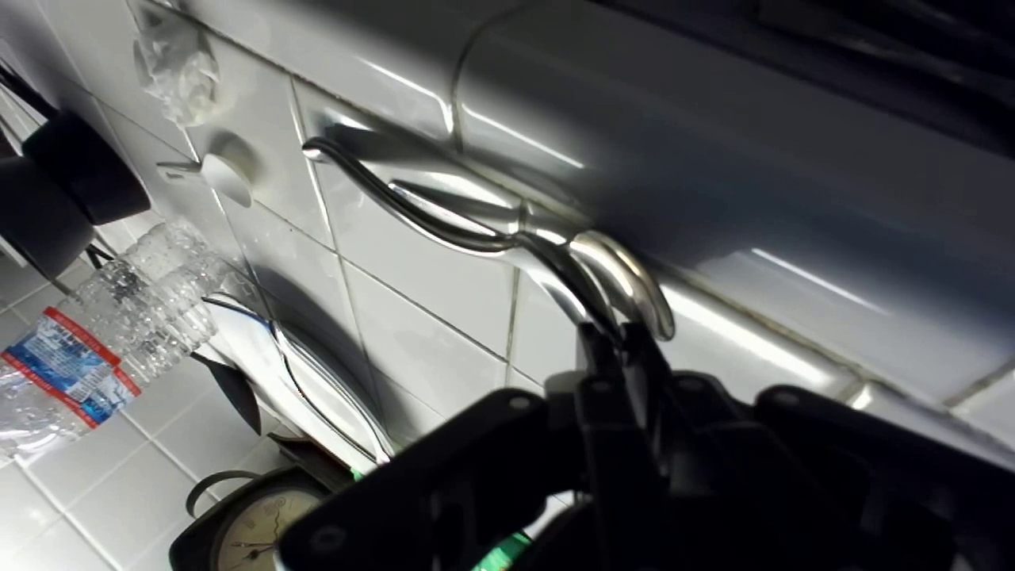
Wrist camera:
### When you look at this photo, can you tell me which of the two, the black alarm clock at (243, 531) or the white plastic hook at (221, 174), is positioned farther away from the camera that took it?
the black alarm clock

